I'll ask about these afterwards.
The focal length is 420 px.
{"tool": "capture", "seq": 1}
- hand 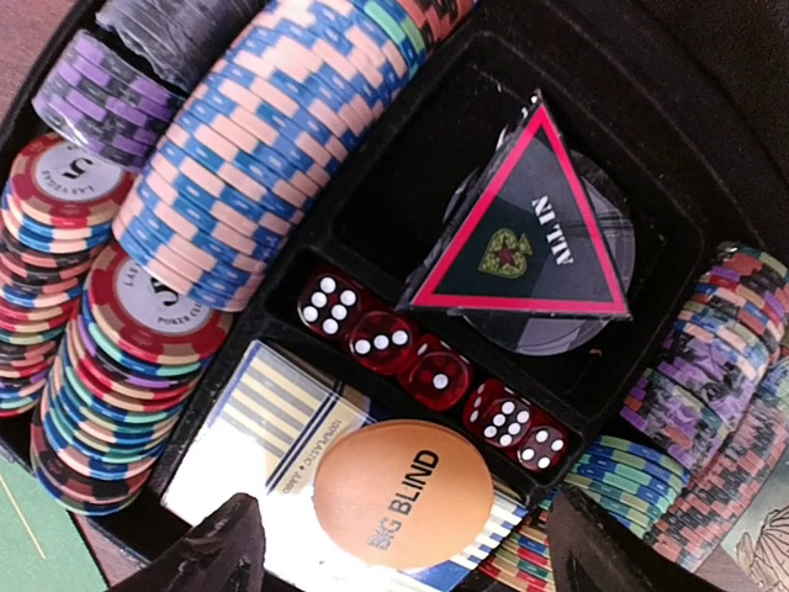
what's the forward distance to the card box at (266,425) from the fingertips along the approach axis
1.6 centimetres
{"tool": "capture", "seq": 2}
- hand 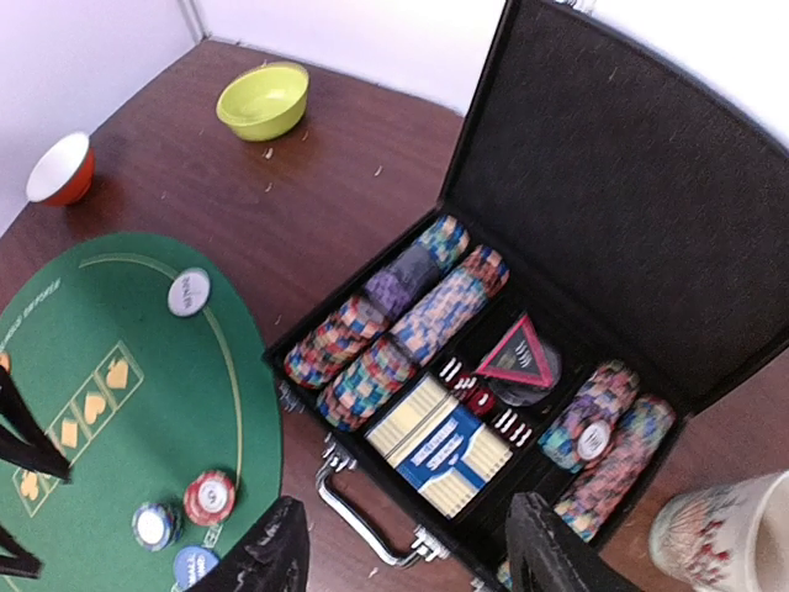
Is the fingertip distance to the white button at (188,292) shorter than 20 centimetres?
no
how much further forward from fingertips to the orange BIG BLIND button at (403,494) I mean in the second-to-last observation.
0.8 centimetres
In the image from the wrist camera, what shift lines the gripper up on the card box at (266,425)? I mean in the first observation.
3.6 centimetres left, 1.6 centimetres up
